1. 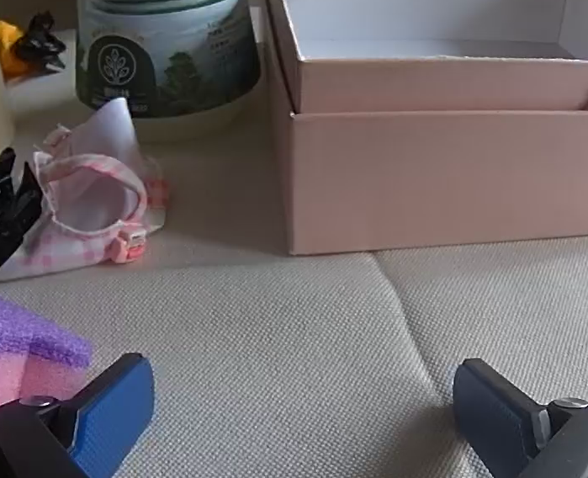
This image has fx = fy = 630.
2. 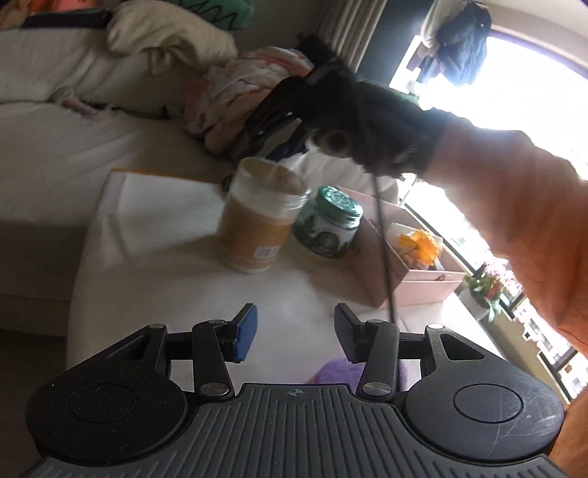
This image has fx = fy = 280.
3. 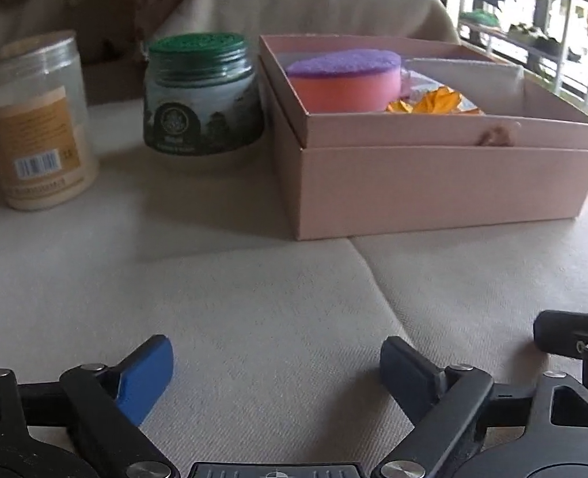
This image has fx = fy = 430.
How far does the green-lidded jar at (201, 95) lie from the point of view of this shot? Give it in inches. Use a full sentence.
Relative to the camera, the green-lidded jar at (201, 95) sits at a depth of 9.6 in.
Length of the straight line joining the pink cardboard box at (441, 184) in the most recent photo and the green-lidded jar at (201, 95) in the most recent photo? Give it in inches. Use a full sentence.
The direct distance between the pink cardboard box at (441, 184) in the most recent photo and the green-lidded jar at (201, 95) in the most recent photo works out to 5.7 in.
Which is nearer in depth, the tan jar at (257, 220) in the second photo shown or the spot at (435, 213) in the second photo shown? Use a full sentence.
Of the tan jar at (257, 220) in the second photo shown and the spot at (435, 213) in the second photo shown, the camera is closer to the tan jar at (257, 220) in the second photo shown.
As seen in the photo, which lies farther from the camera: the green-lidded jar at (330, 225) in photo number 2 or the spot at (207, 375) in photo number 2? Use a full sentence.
Of the green-lidded jar at (330, 225) in photo number 2 and the spot at (207, 375) in photo number 2, the camera is farther from the green-lidded jar at (330, 225) in photo number 2.
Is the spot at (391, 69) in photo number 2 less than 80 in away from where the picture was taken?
yes
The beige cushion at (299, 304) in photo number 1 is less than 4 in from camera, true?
no
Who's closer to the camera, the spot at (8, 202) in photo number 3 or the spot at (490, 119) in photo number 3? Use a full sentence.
Of the spot at (490, 119) in photo number 3 and the spot at (8, 202) in photo number 3, the one nearer the lens is the spot at (490, 119) in photo number 3.
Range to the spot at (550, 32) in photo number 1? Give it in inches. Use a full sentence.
The camera is separated from the spot at (550, 32) in photo number 1 by 14.3 in.
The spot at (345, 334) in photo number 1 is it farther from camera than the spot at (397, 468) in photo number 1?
yes
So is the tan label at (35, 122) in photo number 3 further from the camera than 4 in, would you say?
yes
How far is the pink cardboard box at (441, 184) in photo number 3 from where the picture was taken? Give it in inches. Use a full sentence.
Measured from the camera, the pink cardboard box at (441, 184) in photo number 3 is 8.4 in away.
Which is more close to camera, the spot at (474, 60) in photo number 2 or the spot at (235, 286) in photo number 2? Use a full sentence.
Looking at the spot at (474, 60) in photo number 2 and the spot at (235, 286) in photo number 2, the camera sits closer to the spot at (235, 286) in photo number 2.
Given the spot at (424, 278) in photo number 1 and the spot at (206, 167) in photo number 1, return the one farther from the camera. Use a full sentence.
Between the spot at (424, 278) in photo number 1 and the spot at (206, 167) in photo number 1, the greater distance from the camera belongs to the spot at (206, 167) in photo number 1.
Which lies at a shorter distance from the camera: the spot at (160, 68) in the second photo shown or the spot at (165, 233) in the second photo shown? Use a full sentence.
Comparing how far the spot at (160, 68) in the second photo shown and the spot at (165, 233) in the second photo shown are from the camera, the nearer is the spot at (165, 233) in the second photo shown.
